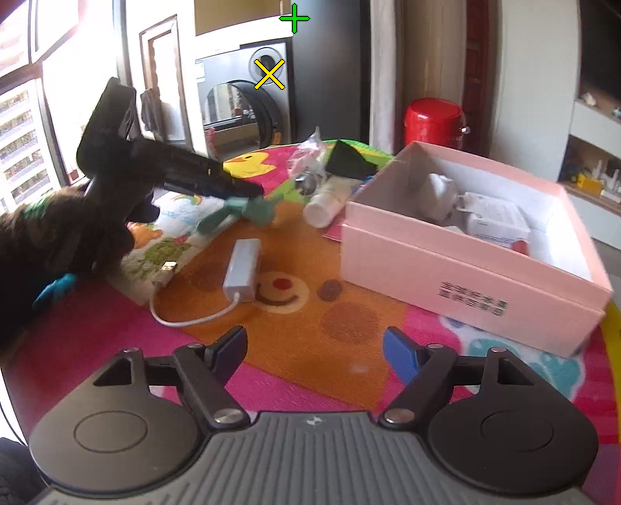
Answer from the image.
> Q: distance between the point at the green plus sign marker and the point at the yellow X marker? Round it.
30 centimetres
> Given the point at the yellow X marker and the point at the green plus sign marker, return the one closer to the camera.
the point at the green plus sign marker
